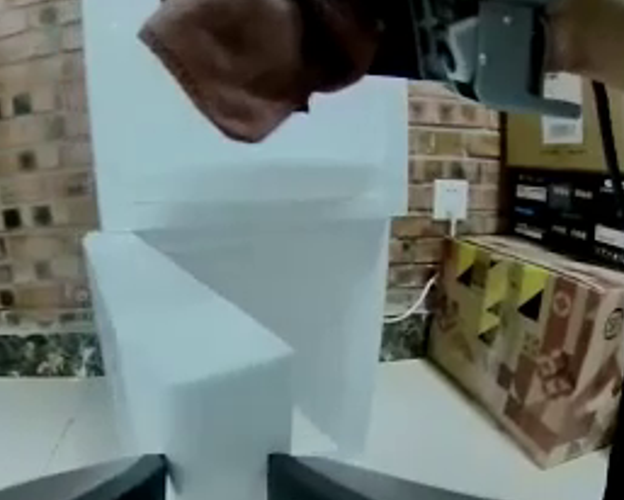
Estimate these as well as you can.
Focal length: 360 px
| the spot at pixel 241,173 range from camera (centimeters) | 32.3 |
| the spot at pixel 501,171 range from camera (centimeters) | 86.9 |
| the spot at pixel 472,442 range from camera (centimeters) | 60.0 |
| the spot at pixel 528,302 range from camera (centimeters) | 59.7 |
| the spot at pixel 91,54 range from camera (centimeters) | 26.1 |
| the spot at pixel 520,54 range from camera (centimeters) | 15.6 |
